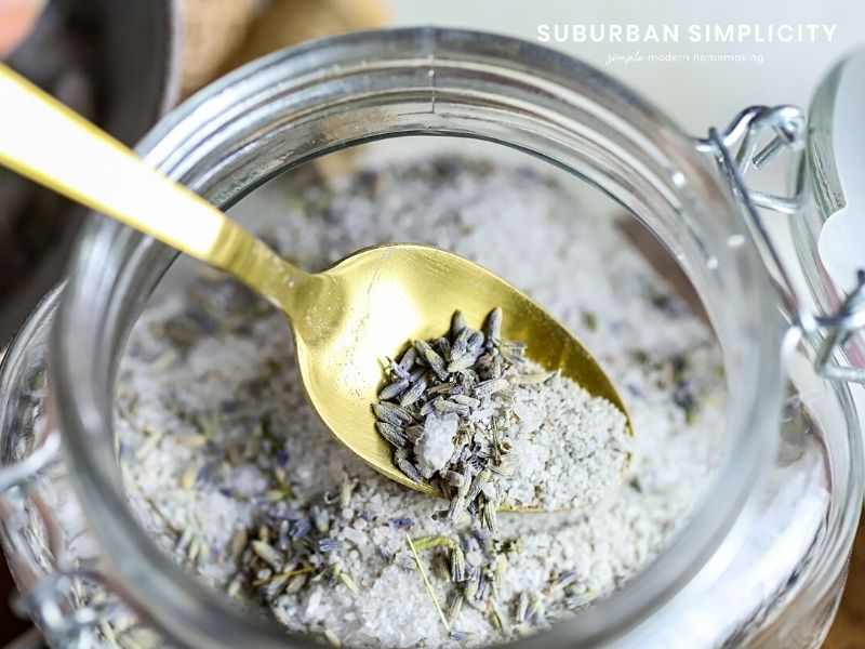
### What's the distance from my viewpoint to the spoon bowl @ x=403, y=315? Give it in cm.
21.9 cm, roughly.

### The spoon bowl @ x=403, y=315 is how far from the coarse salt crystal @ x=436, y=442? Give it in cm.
Roughly 2.2 cm.

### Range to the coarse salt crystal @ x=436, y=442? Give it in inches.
Maybe 8.1 in.

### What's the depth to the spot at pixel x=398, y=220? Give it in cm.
Looks like 26.0 cm.

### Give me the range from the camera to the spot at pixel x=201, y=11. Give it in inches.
The camera is 10.6 in from the spot at pixel x=201, y=11.

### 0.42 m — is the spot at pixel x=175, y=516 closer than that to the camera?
Yes.

